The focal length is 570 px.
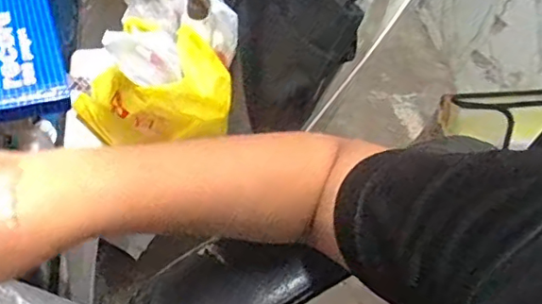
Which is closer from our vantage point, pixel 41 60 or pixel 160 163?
pixel 160 163

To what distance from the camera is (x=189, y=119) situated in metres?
0.741

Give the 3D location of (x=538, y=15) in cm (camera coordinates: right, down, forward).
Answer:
(56.7, -29.7, 132.3)

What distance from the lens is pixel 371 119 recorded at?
1.511 metres

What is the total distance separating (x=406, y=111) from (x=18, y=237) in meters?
1.343

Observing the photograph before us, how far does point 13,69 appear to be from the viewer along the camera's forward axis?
484mm

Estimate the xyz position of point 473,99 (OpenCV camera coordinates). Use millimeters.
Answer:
(343, -92, 1049)

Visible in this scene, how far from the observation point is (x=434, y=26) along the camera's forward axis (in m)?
1.663

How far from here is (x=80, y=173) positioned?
0.296 metres

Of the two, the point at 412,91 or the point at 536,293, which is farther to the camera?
the point at 412,91

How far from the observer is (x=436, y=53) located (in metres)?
1.665

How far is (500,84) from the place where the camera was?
1.448 m

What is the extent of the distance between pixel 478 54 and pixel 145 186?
1.356 m

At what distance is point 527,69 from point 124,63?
1.007 metres

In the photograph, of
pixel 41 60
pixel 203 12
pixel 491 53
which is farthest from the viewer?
pixel 491 53

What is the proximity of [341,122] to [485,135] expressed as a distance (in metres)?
0.493

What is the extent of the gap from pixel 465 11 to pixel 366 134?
0.410m

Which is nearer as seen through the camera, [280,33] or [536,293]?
[536,293]

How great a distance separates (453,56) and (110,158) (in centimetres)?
142.7

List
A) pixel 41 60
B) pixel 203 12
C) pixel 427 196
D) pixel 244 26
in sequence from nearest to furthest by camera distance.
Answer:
pixel 427 196 → pixel 41 60 → pixel 203 12 → pixel 244 26

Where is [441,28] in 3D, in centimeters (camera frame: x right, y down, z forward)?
(45.6, -33.9, 163.6)

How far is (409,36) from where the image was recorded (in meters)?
1.689

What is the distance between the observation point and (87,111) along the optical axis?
80.8 cm
